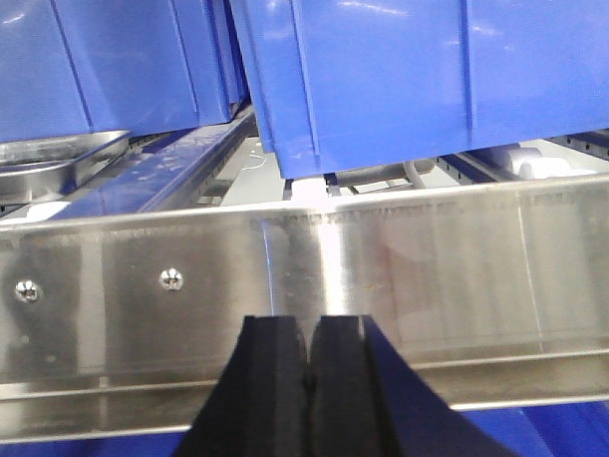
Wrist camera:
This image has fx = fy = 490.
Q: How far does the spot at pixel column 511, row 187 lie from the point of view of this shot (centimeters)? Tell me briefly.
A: Roughly 19.9 cm from the viewpoint.
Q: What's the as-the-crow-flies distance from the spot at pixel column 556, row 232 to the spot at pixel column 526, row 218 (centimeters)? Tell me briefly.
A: It comes to 1.4 cm.
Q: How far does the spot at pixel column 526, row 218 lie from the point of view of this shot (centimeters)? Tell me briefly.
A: I'd estimate 20.2 cm.
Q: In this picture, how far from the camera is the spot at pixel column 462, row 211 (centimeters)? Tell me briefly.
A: I'd estimate 20.4 cm.
